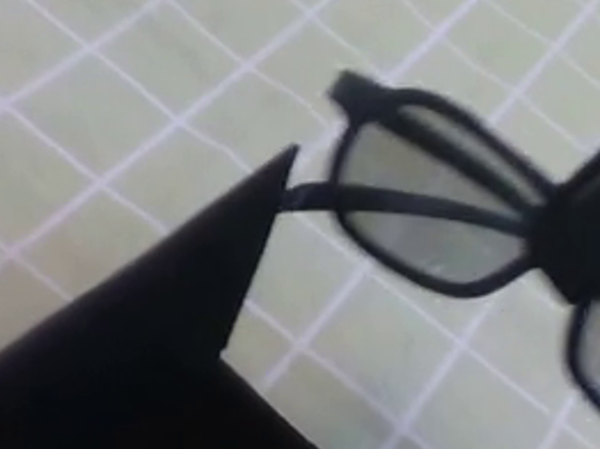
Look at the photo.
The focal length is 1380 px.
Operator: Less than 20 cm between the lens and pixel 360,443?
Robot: No
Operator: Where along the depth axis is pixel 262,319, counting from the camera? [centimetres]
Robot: 40.8
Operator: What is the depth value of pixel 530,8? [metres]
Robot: 0.594
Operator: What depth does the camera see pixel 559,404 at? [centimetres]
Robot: 44.6
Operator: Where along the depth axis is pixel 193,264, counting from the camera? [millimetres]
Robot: 299
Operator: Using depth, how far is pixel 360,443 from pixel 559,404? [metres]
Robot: 0.080
